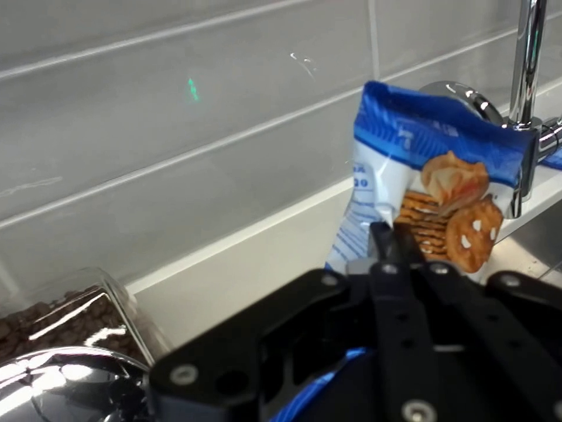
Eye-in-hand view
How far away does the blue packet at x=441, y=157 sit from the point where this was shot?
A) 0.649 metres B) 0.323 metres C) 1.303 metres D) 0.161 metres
D) 0.161 metres
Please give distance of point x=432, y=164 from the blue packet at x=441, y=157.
0.004 metres
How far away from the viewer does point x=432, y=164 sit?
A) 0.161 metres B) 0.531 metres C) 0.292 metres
A) 0.161 metres
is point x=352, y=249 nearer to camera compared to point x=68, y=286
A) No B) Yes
B) Yes
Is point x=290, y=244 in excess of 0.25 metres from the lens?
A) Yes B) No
A) Yes
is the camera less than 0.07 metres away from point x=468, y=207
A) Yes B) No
B) No
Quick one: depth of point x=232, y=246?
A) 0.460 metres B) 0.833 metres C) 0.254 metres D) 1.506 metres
A) 0.460 metres
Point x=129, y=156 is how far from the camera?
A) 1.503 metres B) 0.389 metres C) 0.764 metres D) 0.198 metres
B) 0.389 metres
